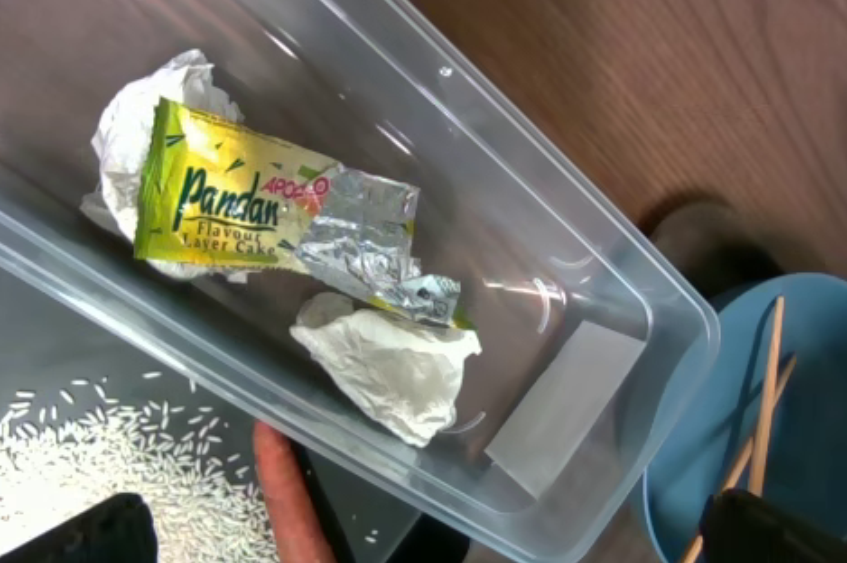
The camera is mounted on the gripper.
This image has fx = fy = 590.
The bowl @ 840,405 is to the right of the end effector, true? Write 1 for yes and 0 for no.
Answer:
1
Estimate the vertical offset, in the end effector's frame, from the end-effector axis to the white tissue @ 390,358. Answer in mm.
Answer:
Down 60 mm
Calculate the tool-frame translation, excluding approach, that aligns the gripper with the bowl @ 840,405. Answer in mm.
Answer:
Right 281 mm / down 155 mm
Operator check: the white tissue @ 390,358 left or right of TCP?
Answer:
Left
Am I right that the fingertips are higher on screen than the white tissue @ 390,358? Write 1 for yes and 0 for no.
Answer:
0
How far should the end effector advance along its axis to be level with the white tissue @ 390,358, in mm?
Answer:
156 mm
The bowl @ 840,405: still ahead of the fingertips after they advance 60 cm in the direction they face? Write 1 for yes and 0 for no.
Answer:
0
